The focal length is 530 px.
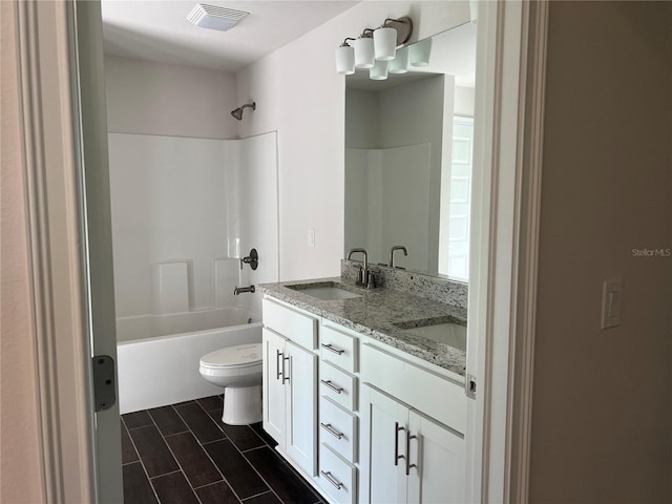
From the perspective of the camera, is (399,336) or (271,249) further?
(271,249)

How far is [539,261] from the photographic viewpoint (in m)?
1.16

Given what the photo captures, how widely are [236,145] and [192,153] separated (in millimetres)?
369

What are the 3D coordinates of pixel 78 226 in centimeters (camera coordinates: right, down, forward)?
(-36, -4, 74)

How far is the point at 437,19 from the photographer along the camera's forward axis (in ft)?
7.73

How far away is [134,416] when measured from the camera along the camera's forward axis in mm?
3297

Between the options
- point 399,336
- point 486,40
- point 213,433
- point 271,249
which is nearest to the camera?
point 486,40

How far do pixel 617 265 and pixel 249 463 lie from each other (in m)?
2.09

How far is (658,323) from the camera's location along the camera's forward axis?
1470 millimetres

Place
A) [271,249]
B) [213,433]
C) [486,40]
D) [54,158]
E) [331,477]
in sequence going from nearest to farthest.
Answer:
[54,158] → [486,40] → [331,477] → [213,433] → [271,249]

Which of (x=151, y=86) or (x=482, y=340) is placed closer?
(x=482, y=340)

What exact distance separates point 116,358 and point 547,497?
105 centimetres

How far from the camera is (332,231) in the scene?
125 inches

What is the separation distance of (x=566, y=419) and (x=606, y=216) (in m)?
0.50

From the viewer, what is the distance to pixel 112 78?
390cm

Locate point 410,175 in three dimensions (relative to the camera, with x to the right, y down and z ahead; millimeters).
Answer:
(365, -375, 2611)

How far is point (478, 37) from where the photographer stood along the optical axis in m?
1.18

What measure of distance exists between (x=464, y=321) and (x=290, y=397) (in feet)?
3.19

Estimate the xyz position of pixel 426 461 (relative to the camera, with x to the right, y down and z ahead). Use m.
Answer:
(0.29, 0.67, 1.69)

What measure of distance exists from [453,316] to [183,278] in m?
2.80

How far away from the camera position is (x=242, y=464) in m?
2.71

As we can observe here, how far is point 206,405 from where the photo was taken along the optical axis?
347 cm
